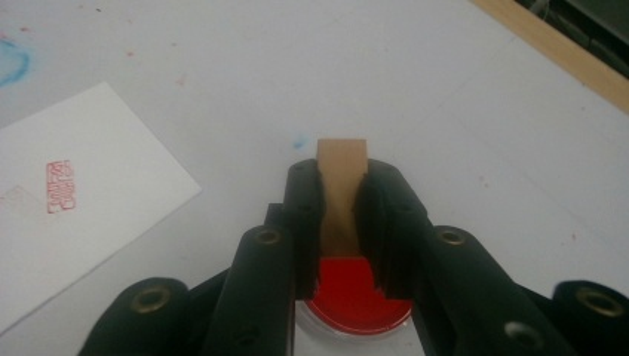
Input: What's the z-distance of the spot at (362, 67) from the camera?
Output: 26.6 cm.
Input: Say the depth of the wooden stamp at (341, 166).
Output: 11.0 cm.
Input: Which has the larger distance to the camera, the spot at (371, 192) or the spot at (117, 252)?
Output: The spot at (117, 252).
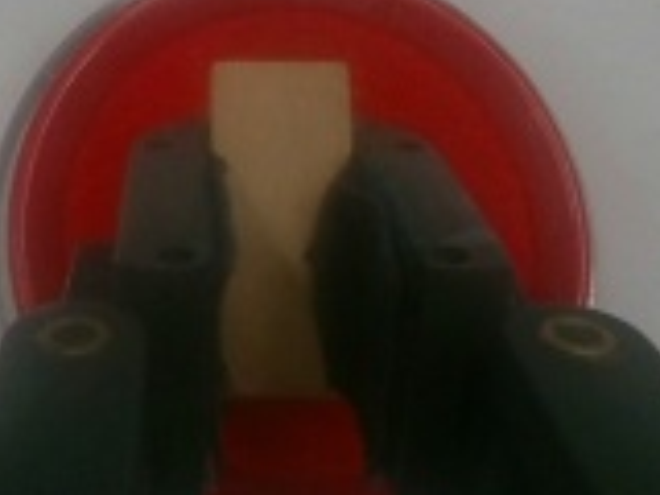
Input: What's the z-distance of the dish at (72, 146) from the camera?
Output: 11.0 cm.
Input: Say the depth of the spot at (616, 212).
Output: 14.4 cm.
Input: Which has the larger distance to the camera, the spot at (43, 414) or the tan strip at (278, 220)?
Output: The tan strip at (278, 220).
